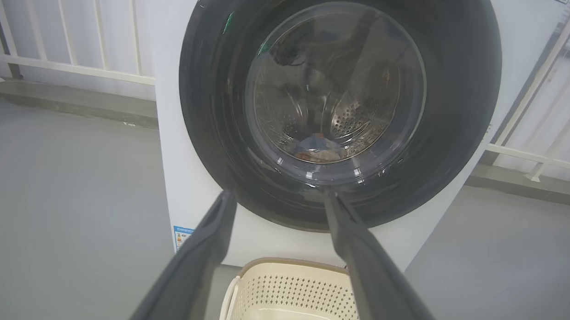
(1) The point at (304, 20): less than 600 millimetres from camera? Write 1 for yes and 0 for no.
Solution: 1
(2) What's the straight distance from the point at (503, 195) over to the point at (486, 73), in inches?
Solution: 58.3 inches
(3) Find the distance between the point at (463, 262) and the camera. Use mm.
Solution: 757 millimetres
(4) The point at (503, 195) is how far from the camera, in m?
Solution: 1.293 metres
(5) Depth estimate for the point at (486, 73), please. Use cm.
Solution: 30.6 centimetres
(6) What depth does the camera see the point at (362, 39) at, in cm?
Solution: 33.2 centimetres
